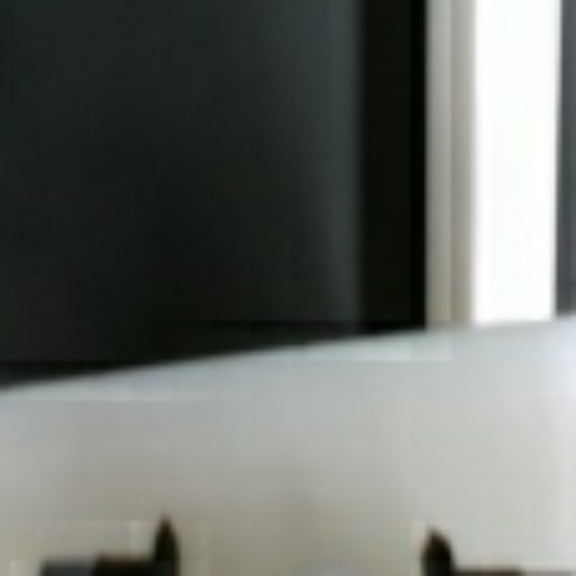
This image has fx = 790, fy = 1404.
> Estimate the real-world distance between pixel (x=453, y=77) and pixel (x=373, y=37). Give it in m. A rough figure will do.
about 0.02 m
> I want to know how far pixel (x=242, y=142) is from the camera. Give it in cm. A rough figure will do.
about 20 cm
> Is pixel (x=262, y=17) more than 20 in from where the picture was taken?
no
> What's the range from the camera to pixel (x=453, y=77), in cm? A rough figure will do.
about 19 cm
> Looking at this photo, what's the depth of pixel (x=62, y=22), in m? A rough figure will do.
about 0.19 m
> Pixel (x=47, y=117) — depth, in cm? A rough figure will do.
about 19 cm
